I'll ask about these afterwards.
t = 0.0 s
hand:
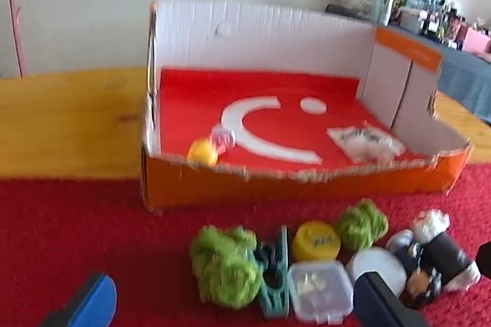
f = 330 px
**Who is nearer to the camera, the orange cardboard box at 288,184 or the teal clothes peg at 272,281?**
teal clothes peg

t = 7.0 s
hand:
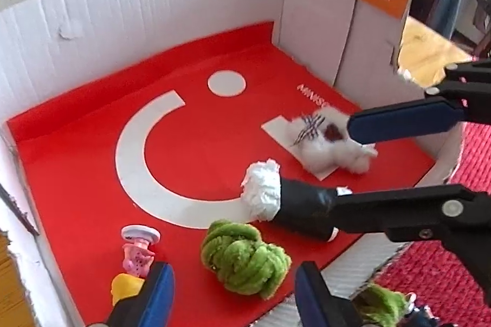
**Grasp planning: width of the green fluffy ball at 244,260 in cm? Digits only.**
4.2

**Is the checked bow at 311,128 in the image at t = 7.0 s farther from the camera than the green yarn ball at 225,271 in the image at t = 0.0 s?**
yes

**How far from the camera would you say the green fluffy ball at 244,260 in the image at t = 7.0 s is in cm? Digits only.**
14.8

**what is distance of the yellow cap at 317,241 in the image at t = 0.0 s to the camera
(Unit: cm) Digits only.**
19.7

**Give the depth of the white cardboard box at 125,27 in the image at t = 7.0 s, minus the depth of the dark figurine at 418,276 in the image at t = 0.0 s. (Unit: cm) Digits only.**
4.4

